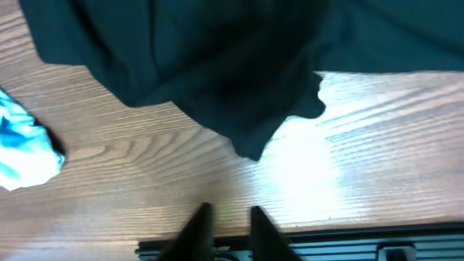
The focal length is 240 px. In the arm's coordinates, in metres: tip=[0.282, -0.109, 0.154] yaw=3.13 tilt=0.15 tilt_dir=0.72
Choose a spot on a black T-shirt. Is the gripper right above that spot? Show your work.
Black T-shirt: pixel (217, 72)
Going straight down, the gripper lands at: (250, 80)
Offset right in the picture ~ -0.033 m
Offset up in the picture ~ 0.006 m
Picture right, in the arm's axes = (cos(yaw), sin(yaw)) = (cos(3.13), sin(3.13)) = (-1.000, 0.012)
Picture up, in the arm's axes = (-sin(yaw), cos(yaw)) = (-0.012, -1.000)
Move = offset right * picture right + offset up * picture up = -0.033 * (-1.000, 0.012) + 0.006 * (-0.012, -1.000) = (0.033, -0.006) m
Goal = tip + move = (0.282, -0.109) + (0.033, -0.006) = (0.315, -0.115) m
Distance to move = sqrt(0.033**2 + (-0.006)**2) = 0.034 m
Lined up (within 0.02 m)? 0.034 >= 0.02, so no
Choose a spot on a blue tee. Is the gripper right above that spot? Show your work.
Blue tee: pixel (21, 148)
Going straight down, the gripper lands at: (250, 80)
Offset right in the picture ~ -0.264 m
Offset up in the picture ~ -0.084 m
Picture right, in the arm's axes = (cos(yaw), sin(yaw)) = (cos(3.13), sin(3.13)) = (-1.000, 0.012)
Picture up, in the arm's axes = (-sin(yaw), cos(yaw)) = (-0.012, -1.000)
Move = offset right * picture right + offset up * picture up = -0.264 * (-1.000, 0.012) + (-0.084) * (-0.012, -1.000) = (0.265, 0.081) m
Goal = tip + move = (0.282, -0.109) + (0.265, 0.081) = (0.547, -0.028) m
Distance to move = sqrt(0.265**2 + 0.081**2) = 0.277 m
Lined up (within 0.02 m)? 0.277 >= 0.02, so no
